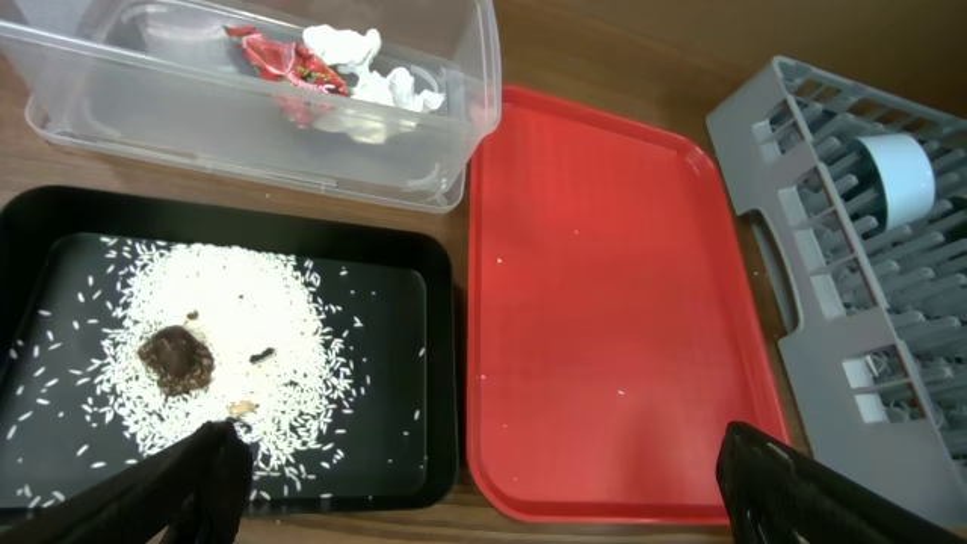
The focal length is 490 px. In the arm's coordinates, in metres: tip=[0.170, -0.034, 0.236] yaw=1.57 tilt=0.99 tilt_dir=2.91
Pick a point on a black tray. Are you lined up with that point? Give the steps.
Black tray: at (55, 219)
Spot straight below the gripper: (351, 506)
Offset right in the picture ≈ -0.203 m
Offset up in the picture ≈ 0.156 m
Picture right, in the arm's axes = (cos(yaw), sin(yaw)) = (cos(1.57), sin(1.57)) = (0.001, 1.000)
Picture up, in the arm's axes = (-sin(yaw), cos(yaw)) = (-1.000, 0.001)
Move = offset right × picture right + offset up × picture up = -0.203 × (0.001, 1.000) + 0.156 × (-1.000, 0.001) = (-0.156, -0.203) m
New position = tip + move = (0.170, -0.034) + (-0.156, -0.203) = (0.014, -0.237) m
Distance to move = √((-0.156)² + (-0.203)²) = 0.256 m
Lined up (within 0.02 m)? 0.256 ≥ 0.02, so no
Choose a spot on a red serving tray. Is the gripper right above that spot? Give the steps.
Red serving tray: at (620, 360)
Spot straight below the gripper: (351, 506)
Offset right in the picture ≈ 0.210 m
Offset up in the picture ≈ 0.118 m
Picture right, in the arm's axes = (cos(yaw), sin(yaw)) = (cos(1.57), sin(1.57)) = (0.001, 1.000)
Picture up, in the arm's axes = (-sin(yaw), cos(yaw)) = (-1.000, 0.001)
Move = offset right × picture right + offset up × picture up = 0.210 × (0.001, 1.000) + 0.118 × (-1.000, 0.001) = (-0.118, 0.210) m
New position = tip + move = (0.170, -0.034) + (-0.118, 0.210) = (0.052, 0.176) m
Distance to move = √((-0.118)² + 0.210²) = 0.241 m
Lined up (within 0.02 m)? 0.241 ≥ 0.02, so no
